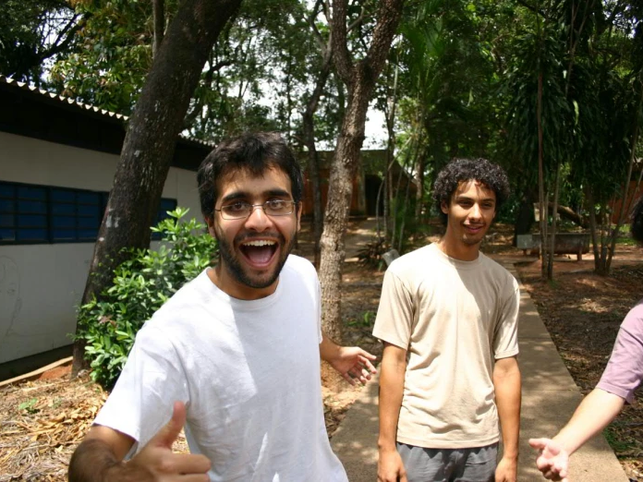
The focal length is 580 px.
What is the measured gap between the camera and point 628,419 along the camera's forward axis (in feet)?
16.6

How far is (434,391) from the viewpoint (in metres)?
2.49

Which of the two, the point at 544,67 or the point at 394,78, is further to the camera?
the point at 394,78

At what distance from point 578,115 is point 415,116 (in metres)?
5.82

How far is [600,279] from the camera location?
11921 millimetres

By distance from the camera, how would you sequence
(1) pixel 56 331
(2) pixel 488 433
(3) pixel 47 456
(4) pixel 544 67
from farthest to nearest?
1. (4) pixel 544 67
2. (1) pixel 56 331
3. (3) pixel 47 456
4. (2) pixel 488 433

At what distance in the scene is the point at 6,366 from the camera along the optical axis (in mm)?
7585

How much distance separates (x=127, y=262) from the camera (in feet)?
18.4

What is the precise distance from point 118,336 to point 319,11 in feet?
43.9

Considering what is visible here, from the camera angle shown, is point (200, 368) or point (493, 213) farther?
point (493, 213)

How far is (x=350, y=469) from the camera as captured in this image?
4.11 meters

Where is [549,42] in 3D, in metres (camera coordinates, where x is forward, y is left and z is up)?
(10.58, -4.12, 3.60)

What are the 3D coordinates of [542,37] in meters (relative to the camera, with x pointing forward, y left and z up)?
(10.66, -4.03, 3.71)

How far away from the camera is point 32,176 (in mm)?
8062

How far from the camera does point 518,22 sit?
1671 cm

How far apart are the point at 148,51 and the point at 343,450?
858cm

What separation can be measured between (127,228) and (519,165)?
44.5 ft

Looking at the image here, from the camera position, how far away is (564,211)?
22.9m

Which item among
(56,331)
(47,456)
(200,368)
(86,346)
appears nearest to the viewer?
(200,368)

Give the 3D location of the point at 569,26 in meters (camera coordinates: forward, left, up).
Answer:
(10.64, -4.51, 3.90)

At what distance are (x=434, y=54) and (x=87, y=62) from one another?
6546 millimetres

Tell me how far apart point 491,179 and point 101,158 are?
318 inches

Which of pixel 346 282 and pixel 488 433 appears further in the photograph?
pixel 346 282
